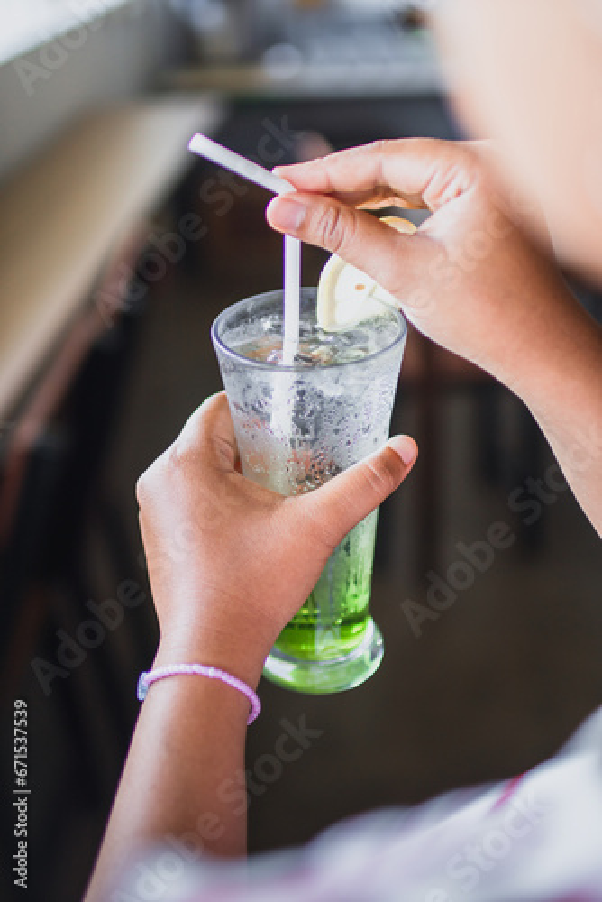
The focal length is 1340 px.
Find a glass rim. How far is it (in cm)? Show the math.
Location: (296, 367)
Opposite edges: (211, 334), (402, 340)
Apparent size = √((402 - 211)² + (340 - 334)²) = 191 px
Real size ≈ 7.8 cm
Distance from the camera = focal length · real size / apparent size = 1340 · 7.8 / 191 = 54.7 cm
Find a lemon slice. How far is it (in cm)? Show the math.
Location: (352, 289)
Opposite edges: (323, 329), (406, 220)
Apparent size = √((406 - 323)² + (329 - 220)²) = 137 px
Real size ≈ 5.6 cm
Distance from the camera = focal length · real size / apparent size = 1340 · 5.6 / 137 = 54.8 cm
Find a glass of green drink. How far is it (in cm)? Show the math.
Location: (309, 455)
Opposite edges: (301, 293), (337, 690)
Apparent size = √((337 - 301)² + (690 - 293)²) = 399 px
Real size ≈ 16.5 cm
Distance from the camera = focal length · real size / apparent size = 1340 · 16.5 / 399 = 55.4 cm
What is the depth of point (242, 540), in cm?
52.5
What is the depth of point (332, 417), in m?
0.541
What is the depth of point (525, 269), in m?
0.555
